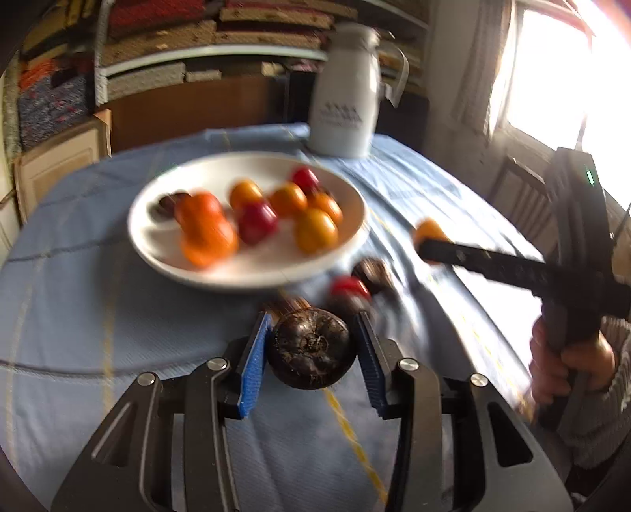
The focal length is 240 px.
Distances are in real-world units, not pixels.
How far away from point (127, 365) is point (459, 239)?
0.403 meters

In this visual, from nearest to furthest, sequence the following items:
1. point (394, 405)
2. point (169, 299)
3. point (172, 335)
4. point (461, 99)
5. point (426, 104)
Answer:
point (394, 405) < point (172, 335) < point (169, 299) < point (461, 99) < point (426, 104)

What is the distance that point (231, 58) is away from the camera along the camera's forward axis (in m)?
0.844

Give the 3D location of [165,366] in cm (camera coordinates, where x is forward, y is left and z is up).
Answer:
(13.7, 10.4, -7.6)

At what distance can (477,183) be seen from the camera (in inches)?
47.21

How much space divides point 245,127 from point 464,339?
3.971ft

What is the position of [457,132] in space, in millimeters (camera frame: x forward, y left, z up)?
(1172, -916, 804)

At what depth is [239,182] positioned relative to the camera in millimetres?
246

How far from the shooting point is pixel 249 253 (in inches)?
8.55

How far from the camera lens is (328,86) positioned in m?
0.381

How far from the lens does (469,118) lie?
1.011m

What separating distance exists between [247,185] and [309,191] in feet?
0.244

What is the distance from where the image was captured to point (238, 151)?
444 millimetres

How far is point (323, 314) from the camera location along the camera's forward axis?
11.2 centimetres

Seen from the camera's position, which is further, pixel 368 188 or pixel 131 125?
pixel 131 125

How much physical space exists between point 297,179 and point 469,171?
1.445m

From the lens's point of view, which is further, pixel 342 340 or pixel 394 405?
pixel 342 340

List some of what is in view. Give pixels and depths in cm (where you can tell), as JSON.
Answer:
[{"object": "chair", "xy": [521, 193]}, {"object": "dark purple fruit", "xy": [310, 349], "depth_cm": 10.2}]
